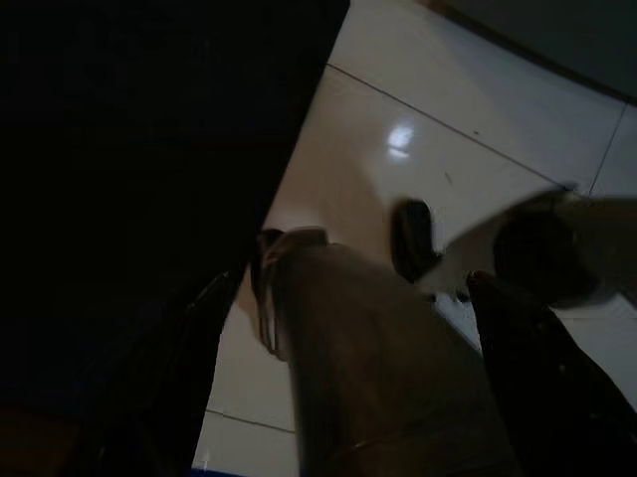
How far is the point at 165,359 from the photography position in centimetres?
7.5

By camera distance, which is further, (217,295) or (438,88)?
(438,88)

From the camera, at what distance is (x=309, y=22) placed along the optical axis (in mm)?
604

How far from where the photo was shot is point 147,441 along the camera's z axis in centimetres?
6.5

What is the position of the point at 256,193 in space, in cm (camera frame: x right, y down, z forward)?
(-9.6, -6.6, 59.7)

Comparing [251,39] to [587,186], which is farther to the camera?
[587,186]

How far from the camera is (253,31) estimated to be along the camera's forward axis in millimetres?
580

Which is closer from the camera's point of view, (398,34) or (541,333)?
(541,333)

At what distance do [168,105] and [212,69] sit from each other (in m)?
0.08

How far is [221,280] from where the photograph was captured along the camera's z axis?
105 mm

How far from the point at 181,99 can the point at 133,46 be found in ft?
0.29

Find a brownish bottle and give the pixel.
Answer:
[368,387]

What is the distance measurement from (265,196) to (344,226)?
133 millimetres

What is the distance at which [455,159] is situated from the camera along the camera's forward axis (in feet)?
2.23

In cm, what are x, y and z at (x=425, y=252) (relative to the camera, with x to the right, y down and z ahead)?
(15.5, 2.3, 60.7)

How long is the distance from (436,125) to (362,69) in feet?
0.50

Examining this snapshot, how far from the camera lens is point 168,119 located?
1.811 ft

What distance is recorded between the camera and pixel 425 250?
0.61 meters
